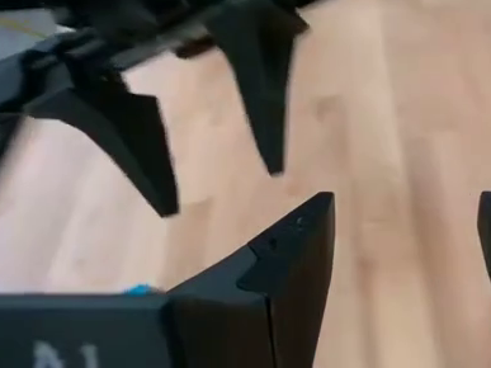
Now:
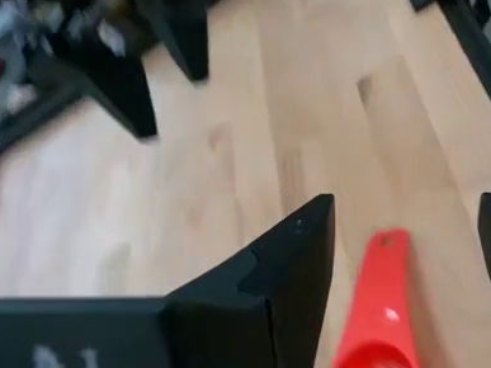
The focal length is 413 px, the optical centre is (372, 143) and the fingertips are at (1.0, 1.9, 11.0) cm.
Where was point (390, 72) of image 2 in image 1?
out of view
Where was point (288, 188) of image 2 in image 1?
[416, 175]
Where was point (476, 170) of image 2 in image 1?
out of view
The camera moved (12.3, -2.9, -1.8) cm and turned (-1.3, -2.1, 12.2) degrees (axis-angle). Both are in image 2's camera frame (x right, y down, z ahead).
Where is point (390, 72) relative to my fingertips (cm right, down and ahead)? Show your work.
Match in image 1: out of view, so can't triangulate
Estimated depth ≈ 35.0 cm
Right of the camera = (x − centre x) × depth / focal length = (390 − 372) × 35.0 / 413 = 1.5 cm
Down from the camera = (y − centre y) × depth / focal length = (72 − 143) × 35.0 / 413 = -6.0 cm
Offset = (right, down, depth) − fingertips = (1.5, -6.0, 35.0) − (1.0, 1.9, 11.0) = (0.5, -7.9, 24.0) cm
Between the fingers? no
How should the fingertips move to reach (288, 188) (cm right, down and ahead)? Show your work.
Match in image 1: (416, 175)
Lens distortion: small
With the camera's turn undone = (416, 175) rotated by (1.3, 2.1, -12.2) degrees = (436, 154)
Shift in x = 436 − 288 = 148 px
Pixels from centre = 436 − 372 = 64 px
Depth = (focal length × move right − pixels from centre × move ahead) / shift = (413 × 12.3 − 64 × (-1.8)) / 148 = (5079.9 − (-115.2)) / 148 = 5195.1 / 148 = 35.1 cm
Right of the camera = (x − centre x) × depth / focal length = (288 − 372) × 35.1 / 413 = -7.1 cm
Down from the camera = (y − centre y) × depth / focal length = (188 − 143) × 35.1 / 413 = 3.8 cm
Offset = (right, down, depth) − fingertips = (-7.1, 3.8, 35.1) − (1.0, 1.9, 11.0) = (-8.1, 1.9, 24.1) cm
Between the fingers? no
